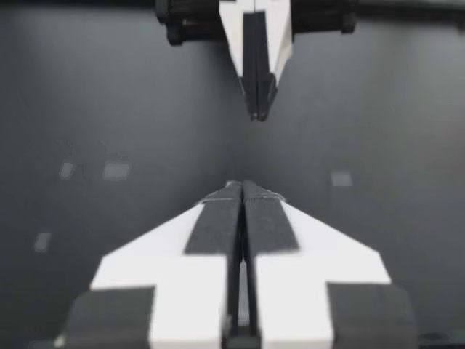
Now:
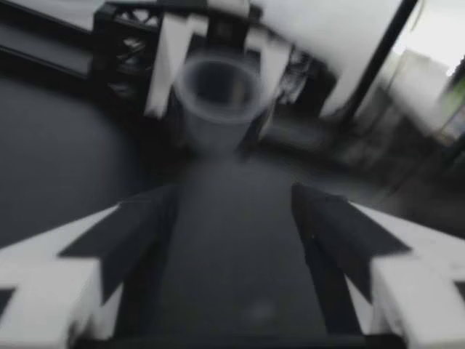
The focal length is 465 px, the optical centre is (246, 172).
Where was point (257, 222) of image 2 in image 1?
[335, 96]
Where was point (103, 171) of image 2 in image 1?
[190, 77]
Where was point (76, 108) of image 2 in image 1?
[153, 21]
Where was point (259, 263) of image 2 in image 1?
[340, 134]
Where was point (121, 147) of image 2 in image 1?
[200, 49]
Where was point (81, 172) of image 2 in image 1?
[172, 81]
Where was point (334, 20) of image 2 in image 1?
out of view
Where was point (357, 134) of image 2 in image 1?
out of view
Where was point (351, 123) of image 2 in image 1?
out of view
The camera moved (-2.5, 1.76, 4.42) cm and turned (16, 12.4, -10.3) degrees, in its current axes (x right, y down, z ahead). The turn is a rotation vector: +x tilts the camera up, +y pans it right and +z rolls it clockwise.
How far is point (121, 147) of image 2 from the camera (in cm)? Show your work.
In image 1: (200, 49)
Lens distortion: small
With the camera's turn undone = (200, 49) rotated by (-16, -12.4, 10.3) degrees = (110, 164)
Disparity in y = 164 − 147 = 17 px
Pixels from centre = 164 − 172 = -8 px
Depth = (focal length × move down − pixels from centre × move ahead) / disparity = (465 × 1.76 − (-8) × 4.42) / 17 = (818.4 − (-35.36)) / 17 = 853.76 / 17 = 50.2 cm
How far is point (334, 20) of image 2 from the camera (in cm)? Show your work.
In image 1: out of view, so can't triangulate
Depth by eye ≈ 99.2 cm
